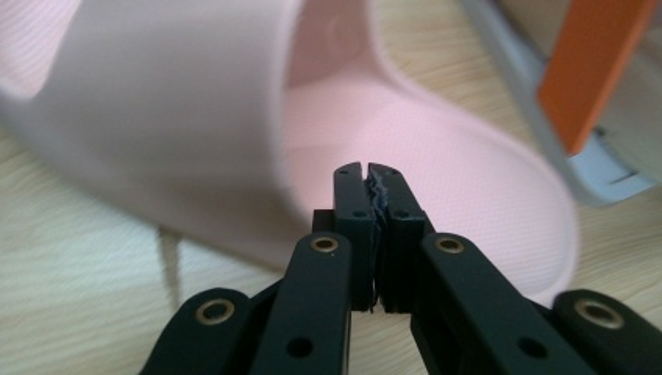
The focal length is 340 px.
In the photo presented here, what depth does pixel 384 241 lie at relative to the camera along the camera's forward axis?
83 millimetres

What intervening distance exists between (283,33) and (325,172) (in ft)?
0.26

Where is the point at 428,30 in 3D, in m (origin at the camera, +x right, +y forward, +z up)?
(0.058, 0.201, 0.094)

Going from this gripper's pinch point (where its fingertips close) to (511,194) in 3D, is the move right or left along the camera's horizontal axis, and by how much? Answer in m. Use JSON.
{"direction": "right", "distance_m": 0.067}

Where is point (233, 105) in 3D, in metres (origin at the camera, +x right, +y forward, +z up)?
(-0.026, 0.089, 0.022)

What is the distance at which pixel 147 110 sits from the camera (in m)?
0.09

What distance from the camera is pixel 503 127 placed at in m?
0.19

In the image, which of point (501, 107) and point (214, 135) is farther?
point (501, 107)

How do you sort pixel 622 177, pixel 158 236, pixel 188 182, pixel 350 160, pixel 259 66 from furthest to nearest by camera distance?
pixel 622 177
pixel 350 160
pixel 158 236
pixel 188 182
pixel 259 66

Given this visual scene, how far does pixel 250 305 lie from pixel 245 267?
0.258ft

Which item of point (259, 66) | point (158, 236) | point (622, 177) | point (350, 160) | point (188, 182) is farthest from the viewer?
point (622, 177)

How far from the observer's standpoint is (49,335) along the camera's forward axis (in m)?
0.12

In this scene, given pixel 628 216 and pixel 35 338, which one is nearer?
pixel 35 338

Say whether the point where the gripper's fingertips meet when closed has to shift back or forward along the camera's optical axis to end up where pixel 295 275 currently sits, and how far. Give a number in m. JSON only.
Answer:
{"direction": "back", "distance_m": 0.047}

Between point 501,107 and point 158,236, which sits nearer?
point 158,236

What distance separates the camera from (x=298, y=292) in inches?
2.37

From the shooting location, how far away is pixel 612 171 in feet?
0.61

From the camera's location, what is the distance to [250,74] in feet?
0.28

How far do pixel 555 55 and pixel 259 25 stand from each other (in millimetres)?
159

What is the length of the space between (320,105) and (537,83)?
0.13 metres

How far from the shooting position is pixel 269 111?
3.47 inches

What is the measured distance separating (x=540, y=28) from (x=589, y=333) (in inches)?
7.65

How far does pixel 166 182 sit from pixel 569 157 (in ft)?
0.64

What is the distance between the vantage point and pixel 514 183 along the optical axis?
146 millimetres

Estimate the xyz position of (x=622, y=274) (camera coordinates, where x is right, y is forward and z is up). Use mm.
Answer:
(153, 177, -46)

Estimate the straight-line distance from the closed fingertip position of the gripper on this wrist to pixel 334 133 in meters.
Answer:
0.05

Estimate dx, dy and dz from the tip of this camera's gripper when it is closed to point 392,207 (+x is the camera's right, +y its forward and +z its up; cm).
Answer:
(0.5, -2.7, -0.3)
